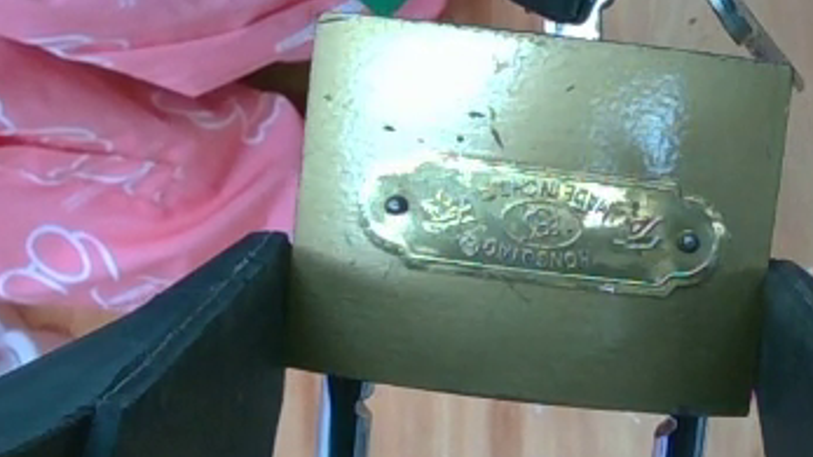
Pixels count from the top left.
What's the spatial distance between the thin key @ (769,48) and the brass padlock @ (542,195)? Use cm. Approximately 4.4 cm.
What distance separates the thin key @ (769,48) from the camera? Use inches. Approximately 6.1 in.
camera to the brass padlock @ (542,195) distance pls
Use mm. Approximately 136 mm.
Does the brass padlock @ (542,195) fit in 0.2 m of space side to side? Yes.
